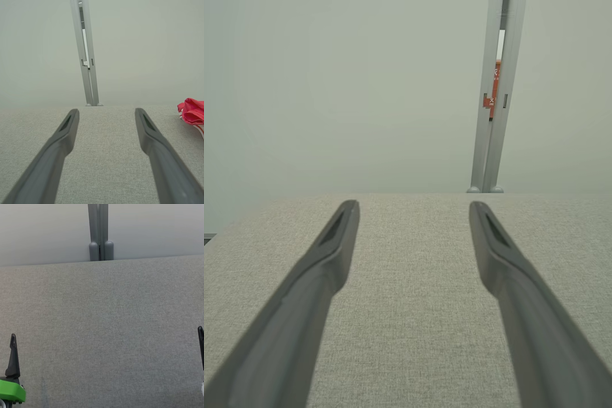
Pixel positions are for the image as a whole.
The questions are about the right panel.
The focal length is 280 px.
> Can you tell how far the point at column 372, row 343 is from the camera? Report lengths in meters. Leave out the unit.
0.244
> What depth would a depth sensor at the camera report for the point at column 287, row 189? Report lengths in meters. Leave out the unit.
0.838
> Compute the depth of the point at column 562, row 125 in camera coordinates. Report lengths in meters. Leave out the unit.
0.733
> does the point at column 360, row 311 exceed 0.6 m in distance from the camera
No
> How far is the point at column 445, row 58 from me, looking through this camera? Report lengths in meters. Leave out the unit.
0.659
> depth from camera for the point at column 208, row 217
Report lengths in meters. Leave out the unit.
0.892
